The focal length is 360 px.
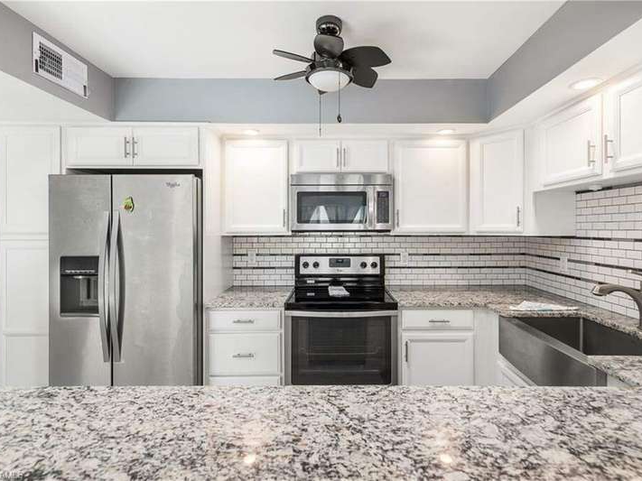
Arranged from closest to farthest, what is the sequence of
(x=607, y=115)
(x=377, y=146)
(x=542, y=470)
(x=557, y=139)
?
(x=542, y=470), (x=607, y=115), (x=557, y=139), (x=377, y=146)

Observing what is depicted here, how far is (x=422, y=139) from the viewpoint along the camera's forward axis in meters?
2.73

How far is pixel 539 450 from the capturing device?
64 centimetres

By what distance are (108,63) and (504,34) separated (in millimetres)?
2333

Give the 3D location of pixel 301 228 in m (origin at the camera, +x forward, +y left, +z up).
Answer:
(2.72, 0.15, 0.09)

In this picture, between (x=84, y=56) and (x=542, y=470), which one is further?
(x=84, y=56)

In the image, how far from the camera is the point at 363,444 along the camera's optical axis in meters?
0.68

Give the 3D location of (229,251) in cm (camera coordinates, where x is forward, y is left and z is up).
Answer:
(307, 76, -9)

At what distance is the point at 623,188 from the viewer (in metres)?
2.03

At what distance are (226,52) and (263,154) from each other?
783 mm

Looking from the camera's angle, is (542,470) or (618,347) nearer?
(542,470)

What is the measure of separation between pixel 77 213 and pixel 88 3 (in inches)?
46.8

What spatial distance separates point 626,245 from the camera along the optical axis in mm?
2017

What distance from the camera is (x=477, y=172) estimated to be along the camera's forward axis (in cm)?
267

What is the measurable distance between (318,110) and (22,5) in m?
1.58

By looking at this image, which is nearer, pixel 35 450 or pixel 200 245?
pixel 35 450

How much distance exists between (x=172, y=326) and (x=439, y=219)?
2.02 m

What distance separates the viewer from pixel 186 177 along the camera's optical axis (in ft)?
7.59

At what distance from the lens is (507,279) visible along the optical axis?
307 cm

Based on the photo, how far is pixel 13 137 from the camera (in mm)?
2481

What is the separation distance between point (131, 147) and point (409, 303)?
7.17ft

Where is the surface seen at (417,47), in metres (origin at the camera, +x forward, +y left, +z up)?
(2.02, -0.55, 1.09)

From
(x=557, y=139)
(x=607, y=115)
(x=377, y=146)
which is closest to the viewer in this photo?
(x=607, y=115)
